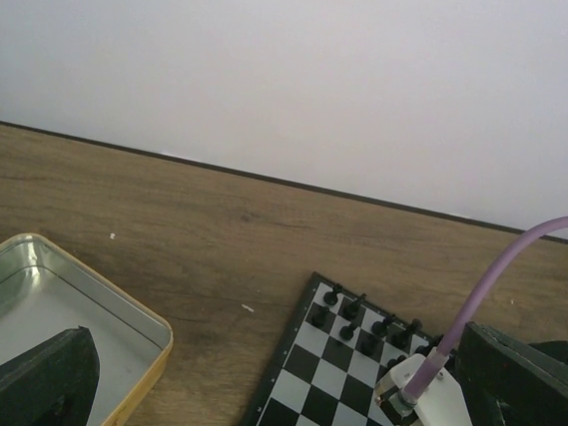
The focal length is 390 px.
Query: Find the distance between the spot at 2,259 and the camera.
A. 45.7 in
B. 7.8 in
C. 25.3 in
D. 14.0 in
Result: D.
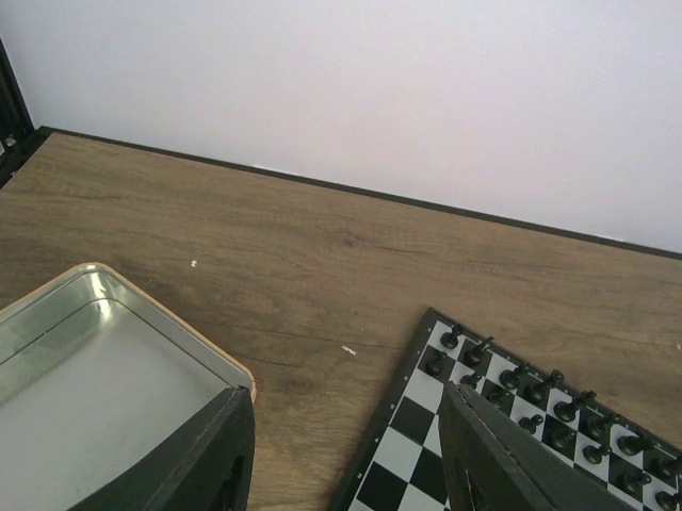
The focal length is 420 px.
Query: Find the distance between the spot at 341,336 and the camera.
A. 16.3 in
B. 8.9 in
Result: A.
